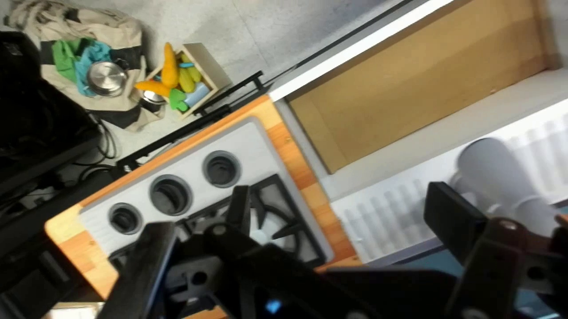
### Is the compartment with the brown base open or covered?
The compartment with the brown base is open.

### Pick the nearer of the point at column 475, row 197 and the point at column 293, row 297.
the point at column 293, row 297

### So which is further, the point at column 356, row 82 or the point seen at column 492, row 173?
the point at column 356, row 82

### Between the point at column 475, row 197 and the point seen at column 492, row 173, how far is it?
about 33 mm

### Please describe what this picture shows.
The picture shows a view past a black gripper onto a toy-like stove with knobs and a burner, beside an open compartment, with toy food in a box and a metal pot on a cloth on the grey floor.

